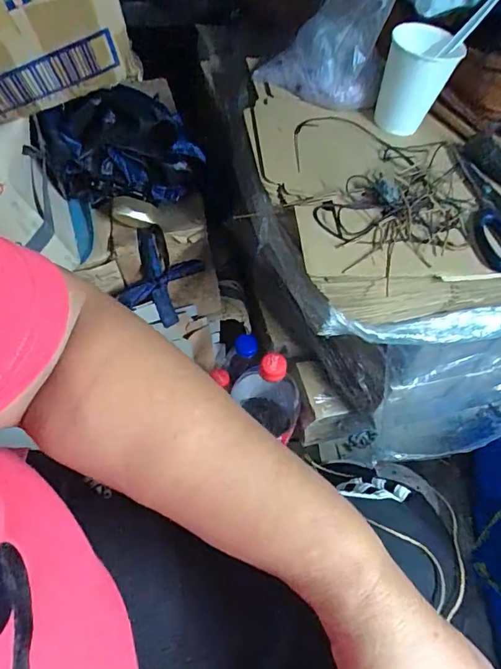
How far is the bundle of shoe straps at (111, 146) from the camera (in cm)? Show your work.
Edges: (44, 157), (205, 157)
True size ≈ 17.9 cm
Size in pixels = 205 − 44 = 161 px
Focal length ≈ 470 px
Depth = focal length × true size / size in pixels = 470 × 17.9 / 161 = 52.3 cm
